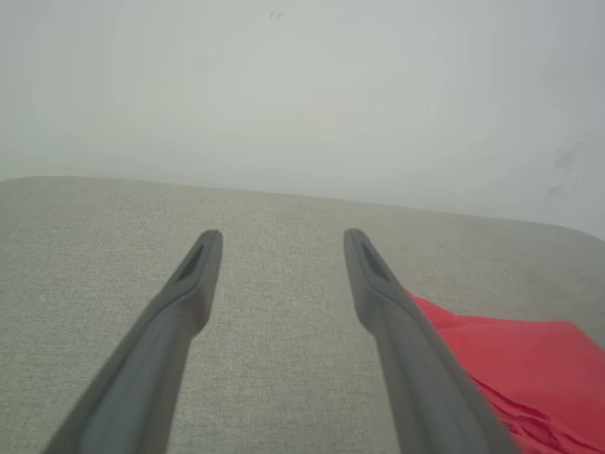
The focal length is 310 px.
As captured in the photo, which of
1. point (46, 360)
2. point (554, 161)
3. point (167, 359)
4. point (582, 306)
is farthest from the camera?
point (554, 161)

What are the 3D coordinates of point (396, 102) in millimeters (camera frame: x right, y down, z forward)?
(188, -250, 611)

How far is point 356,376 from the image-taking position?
0.789 ft

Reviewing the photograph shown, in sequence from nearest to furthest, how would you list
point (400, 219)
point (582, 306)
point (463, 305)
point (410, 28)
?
1. point (463, 305)
2. point (582, 306)
3. point (400, 219)
4. point (410, 28)

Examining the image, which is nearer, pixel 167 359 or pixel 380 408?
pixel 167 359

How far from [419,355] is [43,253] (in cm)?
35.5

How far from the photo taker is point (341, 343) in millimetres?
262

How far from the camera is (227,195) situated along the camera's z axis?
462 mm

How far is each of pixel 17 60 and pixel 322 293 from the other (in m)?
0.641

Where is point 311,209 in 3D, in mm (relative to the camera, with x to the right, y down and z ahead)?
(13, -28, 466)

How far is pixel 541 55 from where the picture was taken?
59.6cm

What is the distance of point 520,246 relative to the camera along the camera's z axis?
474 mm

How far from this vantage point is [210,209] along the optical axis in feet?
1.344

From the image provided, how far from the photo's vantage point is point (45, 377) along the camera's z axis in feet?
0.647

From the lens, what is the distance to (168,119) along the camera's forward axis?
569 mm

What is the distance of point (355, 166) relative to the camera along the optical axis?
673 millimetres

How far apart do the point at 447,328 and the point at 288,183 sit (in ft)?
1.513

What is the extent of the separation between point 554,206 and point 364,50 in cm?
66.5

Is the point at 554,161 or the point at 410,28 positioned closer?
the point at 410,28

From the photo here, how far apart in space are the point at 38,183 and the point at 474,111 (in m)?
0.792

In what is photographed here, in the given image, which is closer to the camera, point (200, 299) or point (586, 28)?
point (200, 299)

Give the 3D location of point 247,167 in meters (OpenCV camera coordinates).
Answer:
(-0.115, -0.126, 0.640)

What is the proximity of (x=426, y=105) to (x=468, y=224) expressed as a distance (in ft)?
0.869
